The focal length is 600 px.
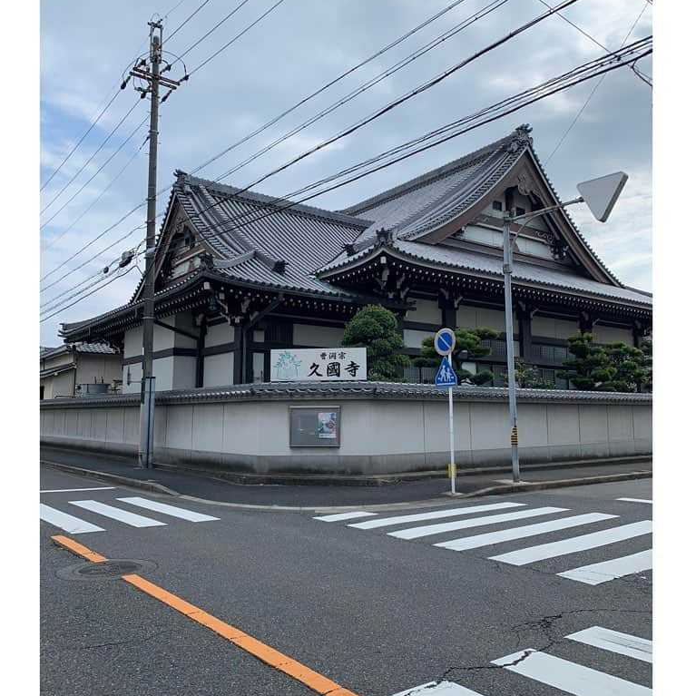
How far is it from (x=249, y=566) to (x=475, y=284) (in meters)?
13.3

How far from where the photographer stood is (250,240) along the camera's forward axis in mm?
20160

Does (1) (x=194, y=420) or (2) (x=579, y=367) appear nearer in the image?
(1) (x=194, y=420)

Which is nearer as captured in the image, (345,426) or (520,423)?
(345,426)

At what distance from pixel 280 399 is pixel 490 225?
11.9 meters

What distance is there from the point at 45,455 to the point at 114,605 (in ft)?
65.4

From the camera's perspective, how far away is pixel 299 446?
13103mm

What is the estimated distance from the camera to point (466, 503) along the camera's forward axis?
10.7 m

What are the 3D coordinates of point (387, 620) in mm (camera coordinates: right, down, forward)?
(287, 2005, 4426)

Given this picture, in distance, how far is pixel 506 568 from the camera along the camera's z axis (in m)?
6.05

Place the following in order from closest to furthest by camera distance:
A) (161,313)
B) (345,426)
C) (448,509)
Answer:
(448,509), (345,426), (161,313)

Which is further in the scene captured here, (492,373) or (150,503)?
(492,373)

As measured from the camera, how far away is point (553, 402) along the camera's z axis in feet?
54.9

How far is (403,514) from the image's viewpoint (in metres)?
9.46

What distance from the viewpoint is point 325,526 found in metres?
8.34

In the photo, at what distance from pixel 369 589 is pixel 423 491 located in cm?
676

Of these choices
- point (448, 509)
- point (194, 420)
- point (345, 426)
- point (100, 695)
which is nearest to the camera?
point (100, 695)

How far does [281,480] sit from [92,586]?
759cm

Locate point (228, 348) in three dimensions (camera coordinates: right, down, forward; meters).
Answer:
(-3.47, 0.00, 17.30)

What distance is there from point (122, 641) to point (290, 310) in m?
13.4

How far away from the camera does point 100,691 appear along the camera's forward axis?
3.29 meters

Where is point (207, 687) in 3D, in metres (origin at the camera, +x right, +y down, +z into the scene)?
(-0.77, 1.87, 3.31)

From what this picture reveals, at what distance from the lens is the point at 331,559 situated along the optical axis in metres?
6.33
